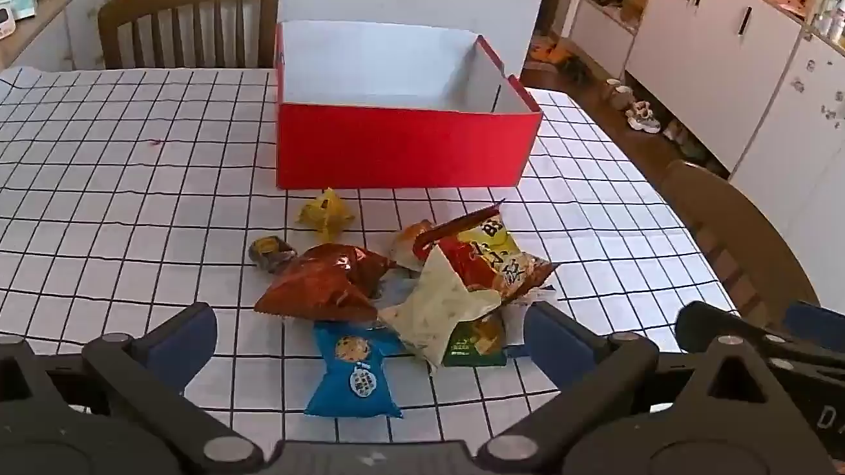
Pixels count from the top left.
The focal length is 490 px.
**Is the small yellow packet seen at (323, 213) too wide for the robot's fingers, which open to 0.06 m? (Y/N)**
N

**where is the blue cookie packet seen at (352, 388) relative to the small yellow packet seen at (323, 213) in camera left/right, up/down, forward/back terms? Report lengths in metres.**
Right by 0.030 m / down by 0.115 m / back by 0.127 m

